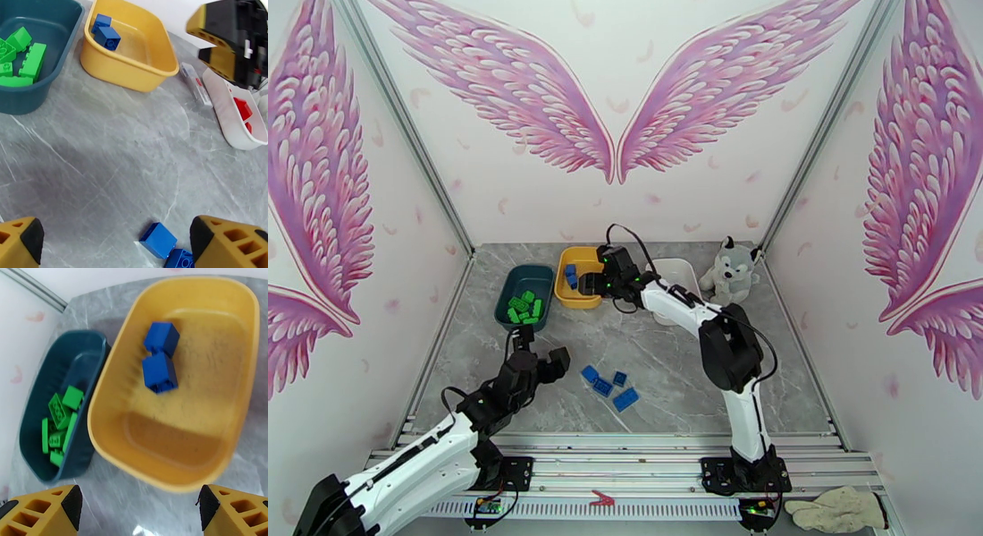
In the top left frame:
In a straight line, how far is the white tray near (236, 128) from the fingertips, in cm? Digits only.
34
